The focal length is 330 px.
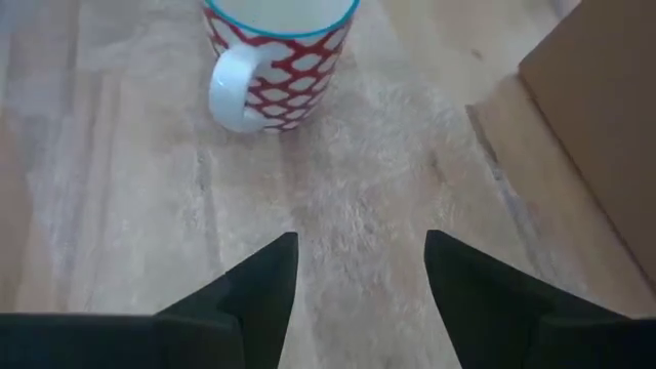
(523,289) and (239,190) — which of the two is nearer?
(523,289)

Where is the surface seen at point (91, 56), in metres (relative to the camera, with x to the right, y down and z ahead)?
(-0.186, -0.101, 0.257)

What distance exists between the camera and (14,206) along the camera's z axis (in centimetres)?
20.4

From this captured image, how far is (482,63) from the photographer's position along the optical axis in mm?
333

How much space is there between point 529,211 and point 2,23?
440mm

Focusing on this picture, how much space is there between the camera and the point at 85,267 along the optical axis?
19.7cm

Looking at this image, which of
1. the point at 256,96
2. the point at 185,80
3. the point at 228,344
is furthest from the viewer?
the point at 185,80

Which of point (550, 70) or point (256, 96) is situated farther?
point (550, 70)

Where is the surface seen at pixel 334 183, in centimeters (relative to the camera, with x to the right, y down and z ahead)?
(0.3, -0.2, 24.9)

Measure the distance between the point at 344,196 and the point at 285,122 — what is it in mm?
68

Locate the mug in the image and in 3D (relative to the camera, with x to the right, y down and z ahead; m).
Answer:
[277,46], at (-0.026, -0.068, 0.162)

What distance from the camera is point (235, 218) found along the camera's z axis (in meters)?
0.23

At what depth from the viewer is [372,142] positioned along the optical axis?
0.27 meters

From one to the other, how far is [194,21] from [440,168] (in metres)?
0.25

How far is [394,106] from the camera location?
29.0 centimetres

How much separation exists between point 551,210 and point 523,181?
32 millimetres

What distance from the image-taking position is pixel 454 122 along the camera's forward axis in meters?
0.29

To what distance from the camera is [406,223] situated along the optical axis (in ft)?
0.81
